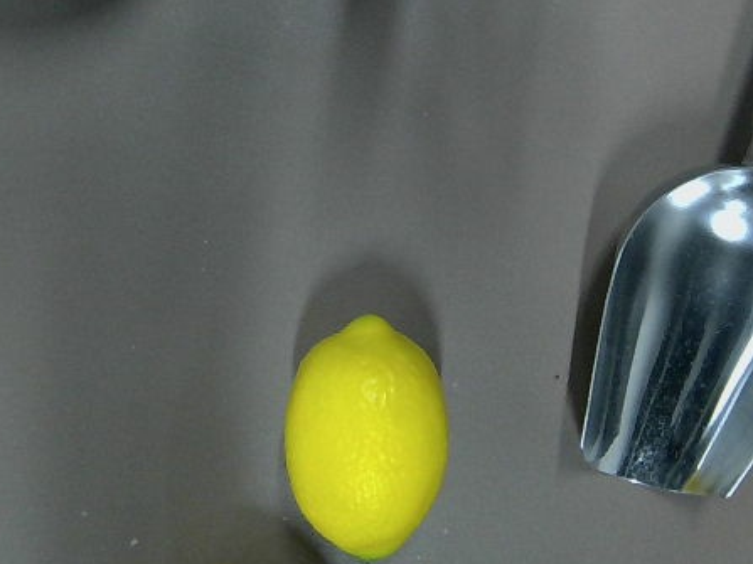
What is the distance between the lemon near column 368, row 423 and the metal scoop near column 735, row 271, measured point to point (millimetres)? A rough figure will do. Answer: Straight line: 164mm.
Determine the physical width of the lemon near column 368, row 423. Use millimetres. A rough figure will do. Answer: About 61mm across.
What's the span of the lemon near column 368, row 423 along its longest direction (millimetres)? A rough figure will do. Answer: Looks like 90mm.
